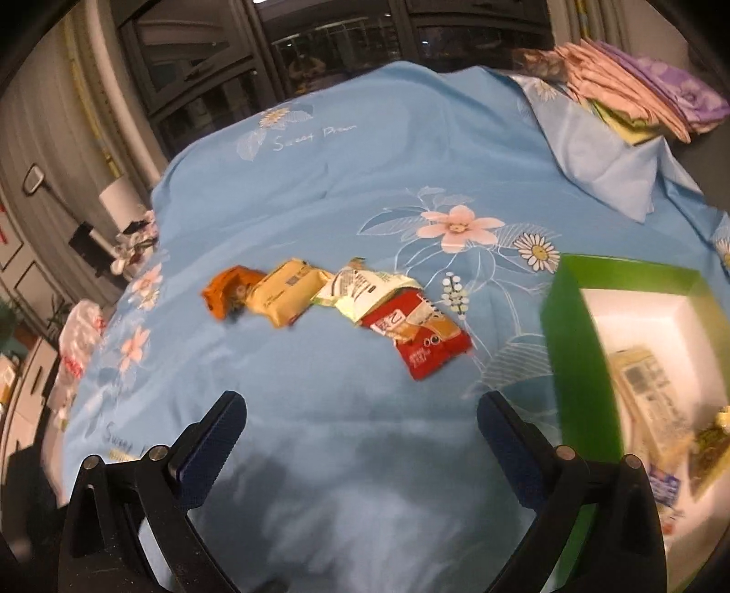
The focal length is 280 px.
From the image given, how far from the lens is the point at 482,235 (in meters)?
0.30

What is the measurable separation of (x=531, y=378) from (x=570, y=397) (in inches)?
1.61

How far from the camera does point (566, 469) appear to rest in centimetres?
5.3

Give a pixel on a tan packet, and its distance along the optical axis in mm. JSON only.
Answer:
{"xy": [288, 290], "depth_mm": 285}

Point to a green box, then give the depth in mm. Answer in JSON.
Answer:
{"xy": [580, 356], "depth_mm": 135}

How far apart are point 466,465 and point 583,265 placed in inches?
6.61

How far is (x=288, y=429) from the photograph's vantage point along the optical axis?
0.685 feet

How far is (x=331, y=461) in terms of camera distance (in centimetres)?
18.4

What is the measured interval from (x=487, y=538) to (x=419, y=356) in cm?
14.2

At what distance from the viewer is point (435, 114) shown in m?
0.42

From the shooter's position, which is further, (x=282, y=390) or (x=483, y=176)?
(x=483, y=176)

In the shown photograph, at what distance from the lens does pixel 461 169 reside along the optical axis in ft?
1.38

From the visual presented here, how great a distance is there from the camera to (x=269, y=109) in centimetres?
49.5

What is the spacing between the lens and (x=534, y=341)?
0.666 feet

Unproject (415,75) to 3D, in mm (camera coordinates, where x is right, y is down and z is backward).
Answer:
(101, -449, -386)

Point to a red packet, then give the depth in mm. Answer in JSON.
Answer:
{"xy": [420, 338], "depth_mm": 216}

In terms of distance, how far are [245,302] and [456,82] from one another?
20.44 inches

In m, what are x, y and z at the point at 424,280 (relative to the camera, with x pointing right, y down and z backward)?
(0.062, -0.032, -0.281)

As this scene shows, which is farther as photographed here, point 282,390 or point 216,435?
point 282,390

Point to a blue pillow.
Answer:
(607,169)

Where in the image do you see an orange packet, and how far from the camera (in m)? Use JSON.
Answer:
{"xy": [226, 292], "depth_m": 0.301}

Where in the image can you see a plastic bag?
(78, 338)

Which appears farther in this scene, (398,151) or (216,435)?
(398,151)
